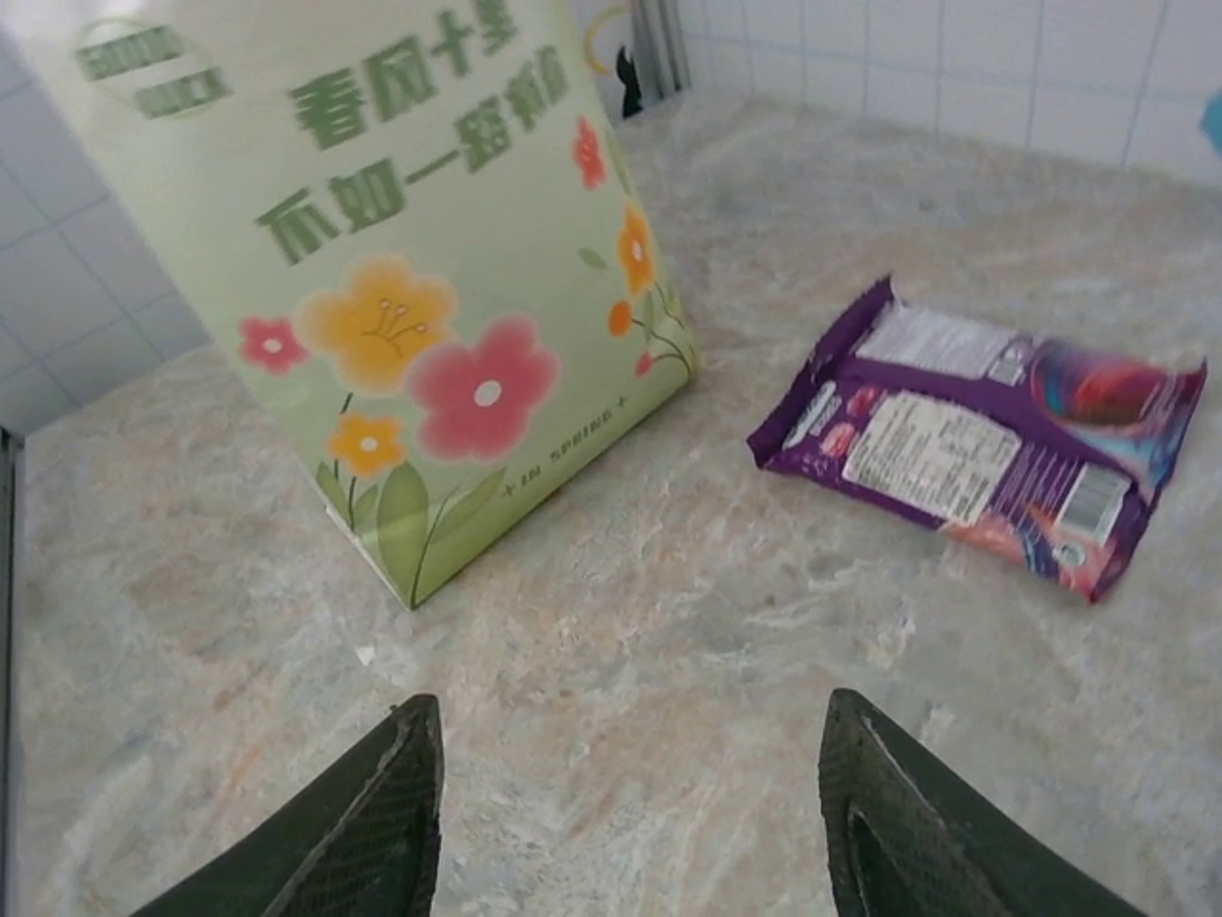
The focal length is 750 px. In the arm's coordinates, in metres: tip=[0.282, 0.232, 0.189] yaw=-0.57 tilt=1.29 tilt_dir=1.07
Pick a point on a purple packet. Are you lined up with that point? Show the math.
Purple packet: pixel (982, 428)
Going straight down, the gripper lands: below the image
Offset right in the image ~ 0.116 m
Offset up in the image ~ 0.194 m
Image right, in the arm's axes = (cos(yaw), sin(yaw)) = (cos(-0.57), sin(-0.57)) = (0.842, -0.540)
Image up, in the arm's axes = (-sin(yaw), cos(yaw)) = (0.540, 0.842)
Move = offset right * image right + offset up * image up = 0.116 * (0.842, -0.540) + 0.194 * (0.540, 0.842) = (0.202, 0.101) m
New position = tip + move = (0.282, 0.232) + (0.202, 0.101) = (0.484, 0.333) m
Distance to move = sqrt(0.202**2 + 0.101**2) = 0.226 m
Lined up (within 0.02 m)? 0.226 >= 0.02, so no
